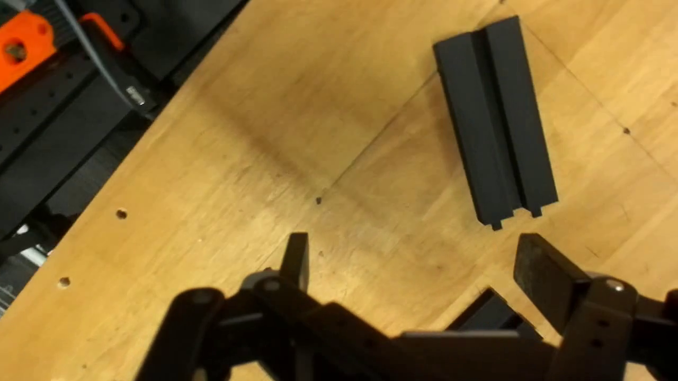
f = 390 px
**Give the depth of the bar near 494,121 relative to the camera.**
31.1 centimeters

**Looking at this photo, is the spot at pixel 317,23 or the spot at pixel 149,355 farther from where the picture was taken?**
The spot at pixel 317,23

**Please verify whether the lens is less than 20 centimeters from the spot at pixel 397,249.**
No

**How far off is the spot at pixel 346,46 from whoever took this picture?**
30.2 centimeters

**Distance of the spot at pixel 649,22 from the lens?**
30.2 centimeters

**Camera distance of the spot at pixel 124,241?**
33.2 centimeters

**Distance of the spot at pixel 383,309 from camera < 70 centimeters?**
Yes

